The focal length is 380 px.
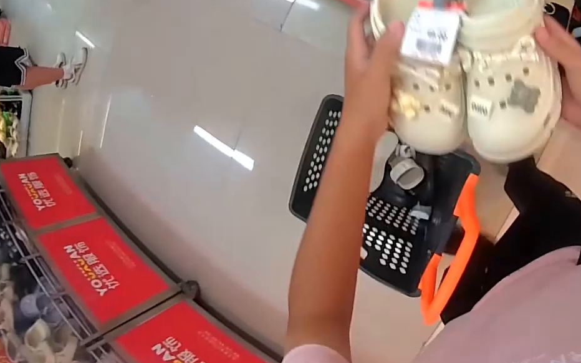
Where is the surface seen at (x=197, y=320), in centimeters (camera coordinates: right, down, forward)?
(-53.0, 75.1, 194.6)

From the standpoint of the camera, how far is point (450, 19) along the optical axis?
30.2cm

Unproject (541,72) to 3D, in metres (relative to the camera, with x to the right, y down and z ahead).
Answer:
(0.235, -0.099, 0.295)

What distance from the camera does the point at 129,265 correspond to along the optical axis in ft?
6.694

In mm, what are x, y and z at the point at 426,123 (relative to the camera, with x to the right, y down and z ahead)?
(142, -59, 380)

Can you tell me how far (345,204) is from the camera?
1.312ft

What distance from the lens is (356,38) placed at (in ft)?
1.263

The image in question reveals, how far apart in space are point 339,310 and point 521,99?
0.297 metres

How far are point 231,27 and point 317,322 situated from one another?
183.6 centimetres

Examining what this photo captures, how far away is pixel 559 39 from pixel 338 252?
317 millimetres

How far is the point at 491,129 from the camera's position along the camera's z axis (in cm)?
33.0

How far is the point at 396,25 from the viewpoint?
32.2 centimetres

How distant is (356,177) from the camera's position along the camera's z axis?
0.393m

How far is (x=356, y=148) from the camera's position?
14.98 inches

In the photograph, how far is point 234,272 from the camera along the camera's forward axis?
2080 mm

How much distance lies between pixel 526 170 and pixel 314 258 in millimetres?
1103
